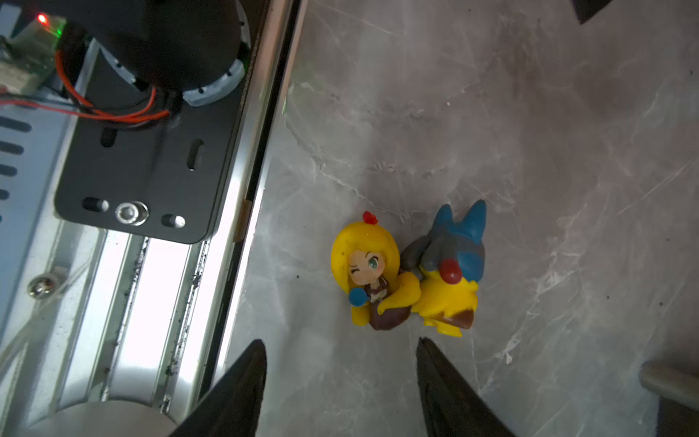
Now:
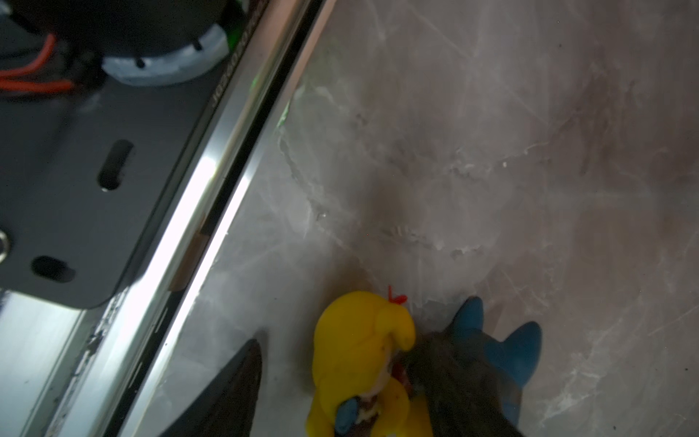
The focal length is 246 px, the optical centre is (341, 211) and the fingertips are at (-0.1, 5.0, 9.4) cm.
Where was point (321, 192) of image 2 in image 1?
[319, 150]
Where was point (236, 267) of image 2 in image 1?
[274, 209]
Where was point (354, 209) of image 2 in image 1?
[344, 157]
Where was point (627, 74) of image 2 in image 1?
[532, 15]
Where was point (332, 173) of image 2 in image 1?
[324, 136]
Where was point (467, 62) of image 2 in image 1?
[400, 40]
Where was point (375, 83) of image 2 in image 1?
[339, 71]
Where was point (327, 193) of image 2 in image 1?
[323, 150]
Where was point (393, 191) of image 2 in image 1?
[368, 139]
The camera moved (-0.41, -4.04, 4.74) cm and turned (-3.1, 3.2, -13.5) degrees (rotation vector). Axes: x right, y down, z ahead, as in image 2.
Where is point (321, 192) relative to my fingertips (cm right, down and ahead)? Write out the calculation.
Match in image 1: (319, 150)
Lens distortion: small
Without the rotation = (319, 150) rotated by (3.1, -3.2, 13.5) degrees = (322, 130)
Parallax in y = 130 − 192 = -62 px
Pixels from centre = 130 − 211 = -81 px
Depth = (focal length × move down − pixels from centre × move ahead) / parallax = (246 × (-4.04) − (-81) × 4.74) / (-62) = (-993.84 − (-383.94)) / (-62) = -609.9 / (-62) = 9.8 cm
Right of the camera = (x − centre x) × depth / focal length = (321 − 341) × 9.8 / 246 = -0.8 cm
Down from the camera = (y − centre y) × depth / focal length = (192 − 211) × 9.8 / 246 = -0.8 cm
From the fingertips = (right, down, depth) − fingertips = (-0.8, -0.8, 9.8) − (-0.1, 5.0, 9.4) = (-0.7, -5.8, 0.4) cm
Between the fingers? no
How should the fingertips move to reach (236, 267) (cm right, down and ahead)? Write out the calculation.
Match in image 1: (274, 209)
Lens distortion: small
Without the rotation = (274, 209) rotated by (3.1, -3.2, 13.5) degrees = (263, 178)
Parallax in y = 178 − 267 = -89 px
Pixels from centre = 178 − 211 = -33 px
Depth = (focal length × move down − pixels from centre × move ahead) / parallax = (246 × (-4.04) − (-33) × 4.74) / (-89) = (-993.84 − (-156.42)) / (-89) = -837.42 / (-89) = 9.4 cm
Right of the camera = (x − centre x) × depth / focal length = (236 − 341) × 9.4 / 246 = -4.0 cm
Down from the camera = (y − centre y) × depth / focal length = (267 − 211) × 9.4 / 246 = 2.1 cm
From the fingertips = (right, down, depth) − fingertips = (-4.0, 2.1, 9.4) − (-0.1, 5.0, 9.4) = (-3.9, -2.9, 0.0) cm
Between the fingers? no
